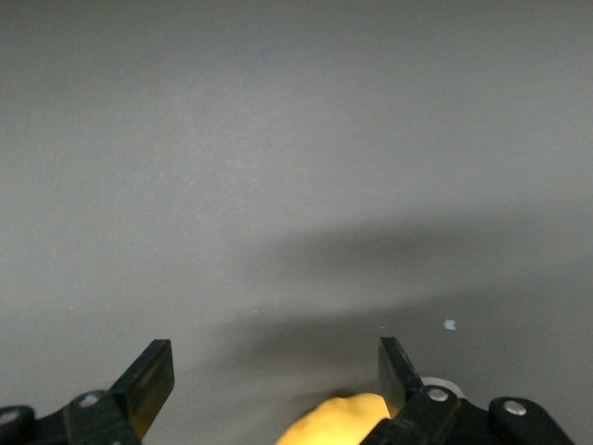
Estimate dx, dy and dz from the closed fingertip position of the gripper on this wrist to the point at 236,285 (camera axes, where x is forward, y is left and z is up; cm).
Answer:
(7.4, 3.1, 2.3)

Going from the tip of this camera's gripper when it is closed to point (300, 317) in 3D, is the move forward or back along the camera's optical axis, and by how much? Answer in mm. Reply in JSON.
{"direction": "forward", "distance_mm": 73}

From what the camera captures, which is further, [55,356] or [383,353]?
[55,356]

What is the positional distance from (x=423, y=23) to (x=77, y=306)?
293 mm

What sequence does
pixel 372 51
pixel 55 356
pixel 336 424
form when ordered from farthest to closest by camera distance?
pixel 55 356, pixel 372 51, pixel 336 424

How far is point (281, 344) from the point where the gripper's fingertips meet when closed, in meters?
0.08

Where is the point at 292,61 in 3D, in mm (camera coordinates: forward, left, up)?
(227, 5, 104)

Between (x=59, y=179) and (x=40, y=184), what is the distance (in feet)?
0.05

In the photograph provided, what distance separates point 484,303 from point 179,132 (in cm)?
22.7

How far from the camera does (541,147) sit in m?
0.22

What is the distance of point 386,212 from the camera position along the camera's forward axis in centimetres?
23.0

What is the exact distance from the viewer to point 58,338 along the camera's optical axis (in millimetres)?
247

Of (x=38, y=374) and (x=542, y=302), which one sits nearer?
(x=542, y=302)

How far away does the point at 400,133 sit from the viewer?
0.741 feet

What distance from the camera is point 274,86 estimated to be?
228 mm

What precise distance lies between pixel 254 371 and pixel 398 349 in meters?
0.14

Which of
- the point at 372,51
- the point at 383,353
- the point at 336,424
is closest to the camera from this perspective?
the point at 383,353

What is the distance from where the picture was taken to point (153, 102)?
23.3cm

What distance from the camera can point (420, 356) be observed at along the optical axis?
0.771ft

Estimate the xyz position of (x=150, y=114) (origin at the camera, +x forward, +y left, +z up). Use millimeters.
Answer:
(234, 97, 73)

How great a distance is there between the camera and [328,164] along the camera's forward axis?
0.23 meters

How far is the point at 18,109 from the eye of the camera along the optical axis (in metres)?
0.24

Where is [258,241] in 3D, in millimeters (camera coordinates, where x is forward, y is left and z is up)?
(236, 27, -10)

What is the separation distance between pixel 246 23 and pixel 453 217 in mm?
181

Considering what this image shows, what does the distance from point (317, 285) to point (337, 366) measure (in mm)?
57

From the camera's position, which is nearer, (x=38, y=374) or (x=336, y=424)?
(x=336, y=424)

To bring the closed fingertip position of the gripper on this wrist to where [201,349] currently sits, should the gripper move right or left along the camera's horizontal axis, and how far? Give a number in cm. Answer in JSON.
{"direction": "left", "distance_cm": 5.6}
